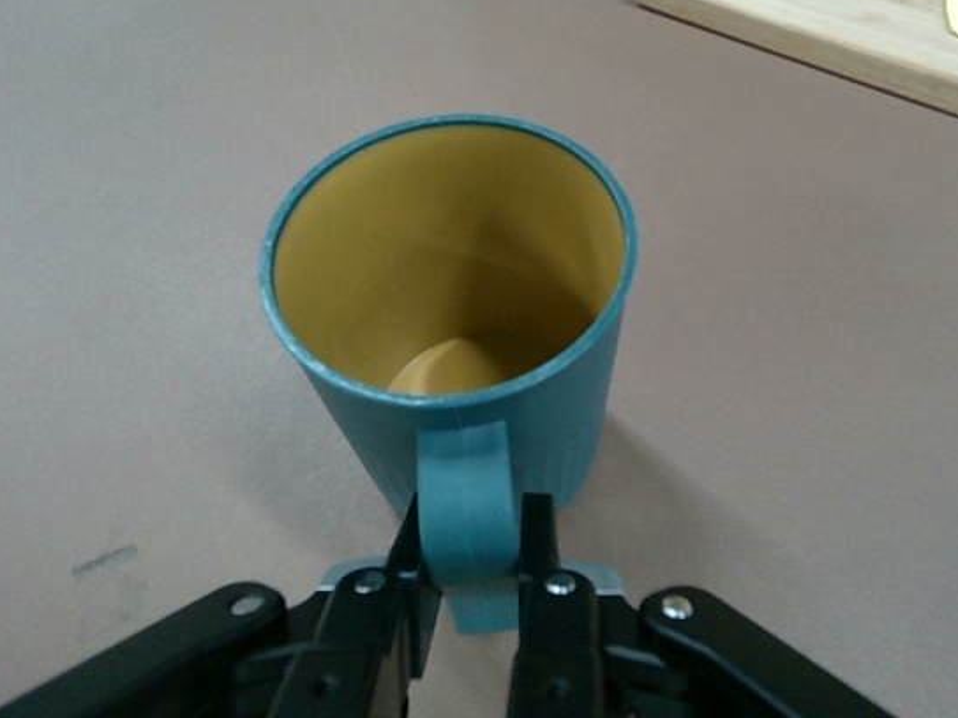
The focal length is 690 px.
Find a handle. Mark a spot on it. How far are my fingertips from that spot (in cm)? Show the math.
Where the fingertips would meet: pixel (481, 560), depth ≈ 16.4 cm
Handle: pixel (466, 489), depth ≈ 12.8 cm
Ahead = object depth - fingertip depth = 12.8 - 16.4 = -3.6 cm
Right of the fingertips ≈ 0.0 cm
Down from the fingertips ≈ -2.7 cm
Total distance = √(ahead² + right² + down²) = √((-3.6)² + 0.0² + (-2.7)²) = 4.5 cm
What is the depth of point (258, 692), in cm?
10.6
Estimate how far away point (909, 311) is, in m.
0.253
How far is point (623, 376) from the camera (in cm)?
24.6
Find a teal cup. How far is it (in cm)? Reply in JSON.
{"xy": [450, 260], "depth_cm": 20.8}
